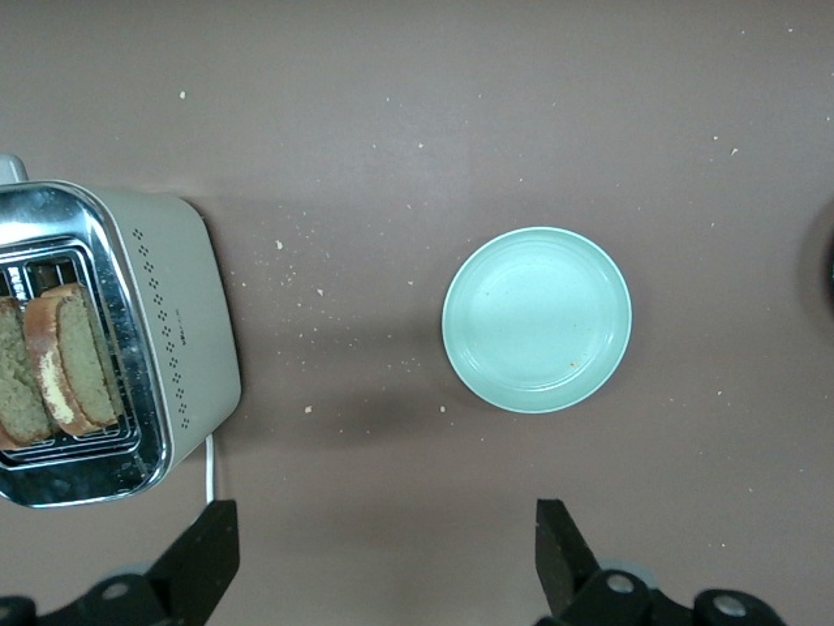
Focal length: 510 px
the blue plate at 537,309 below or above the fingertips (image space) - above
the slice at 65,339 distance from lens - 33cm
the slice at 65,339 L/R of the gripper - left
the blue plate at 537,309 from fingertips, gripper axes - 13cm to the right, then 4cm up, then 38cm forward
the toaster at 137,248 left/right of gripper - left
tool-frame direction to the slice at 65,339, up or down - up
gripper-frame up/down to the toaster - 10cm up
